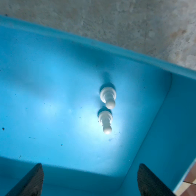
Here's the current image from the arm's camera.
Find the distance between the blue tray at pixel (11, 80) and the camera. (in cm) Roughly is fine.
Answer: 11 cm or so.
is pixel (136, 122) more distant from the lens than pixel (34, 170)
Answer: yes
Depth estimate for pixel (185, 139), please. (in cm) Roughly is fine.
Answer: I'd say 9 cm.
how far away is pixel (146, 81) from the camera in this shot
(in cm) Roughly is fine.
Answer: Pixel (146, 81) sits about 12 cm away.
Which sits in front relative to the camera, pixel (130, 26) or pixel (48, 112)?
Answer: Pixel (130, 26) is closest.
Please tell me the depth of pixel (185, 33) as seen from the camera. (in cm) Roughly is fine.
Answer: It's about 11 cm away.
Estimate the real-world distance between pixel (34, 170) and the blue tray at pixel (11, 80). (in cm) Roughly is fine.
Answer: I get 8 cm.
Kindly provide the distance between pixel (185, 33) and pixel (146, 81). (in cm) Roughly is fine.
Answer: I get 5 cm.
